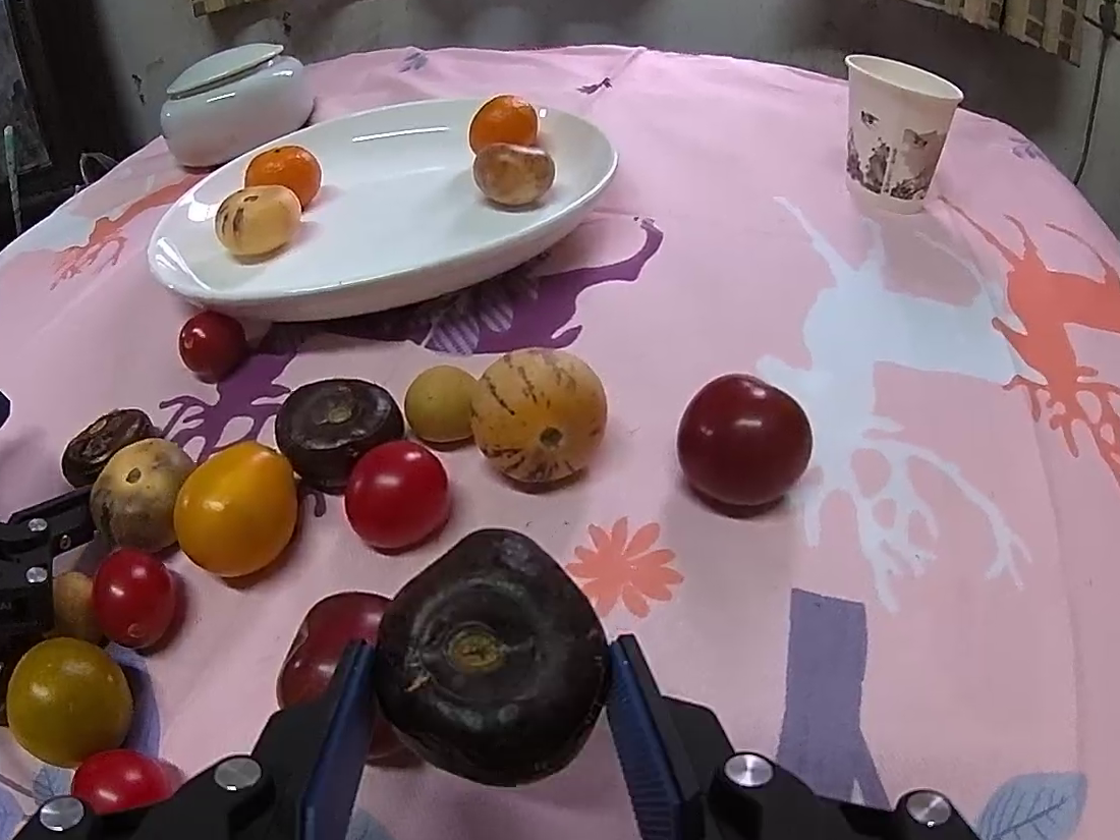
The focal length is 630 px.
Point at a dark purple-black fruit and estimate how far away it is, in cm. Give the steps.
Pixel: (490, 655)
Endpoints: (416, 576), (572, 758)
Apparent size = sqrt((572 - 416)^2 + (758 - 576)^2) = 240 px
Physical size ≈ 4.5 cm
Distance = focal length * physical size / apparent size = 630 * 4.5 / 240 = 11.8 cm
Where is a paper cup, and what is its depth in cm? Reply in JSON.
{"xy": [902, 108], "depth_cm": 23.2}
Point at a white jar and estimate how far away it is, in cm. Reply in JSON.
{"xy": [240, 99], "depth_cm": 39.9}
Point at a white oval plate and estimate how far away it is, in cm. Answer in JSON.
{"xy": [399, 227], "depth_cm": 30.4}
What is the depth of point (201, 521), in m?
0.168
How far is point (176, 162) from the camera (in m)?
0.465
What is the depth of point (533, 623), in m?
0.111
